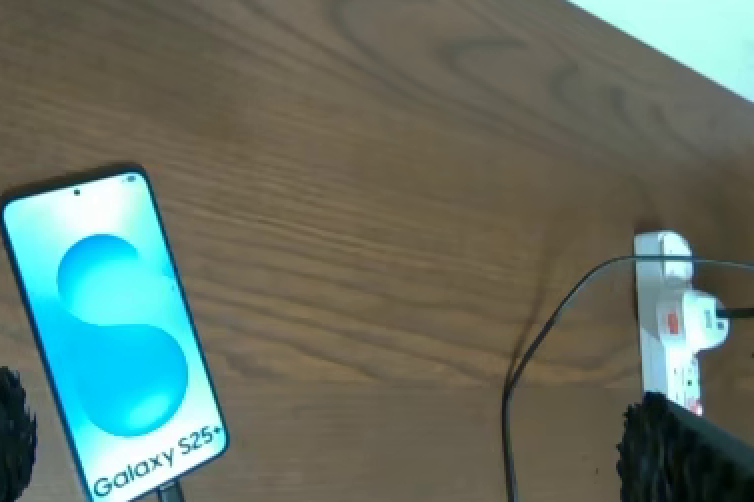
Stretching a string straight from the camera to each, which of the white adapter near 685,327 or the phone near 97,277 needs more string?
the white adapter
If this camera image were flipped horizontally once, which side of the phone near 97,277 would the white adapter near 685,327 be on: right or left?
left
Rotate the picture so its left edge becomes the top. Is the phone near 97,277 now above or below the white adapter near 685,327?
above
